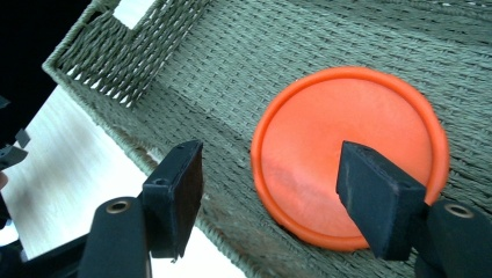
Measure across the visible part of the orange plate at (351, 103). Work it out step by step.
True span ≈ 15.0 cm
Opposite edges: (266, 208), (425, 99)
Span in pixels = √((425 − 266)² + (208 − 99)²) = 193 px
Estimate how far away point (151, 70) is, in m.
0.340
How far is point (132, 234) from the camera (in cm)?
5.7
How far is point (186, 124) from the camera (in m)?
0.306
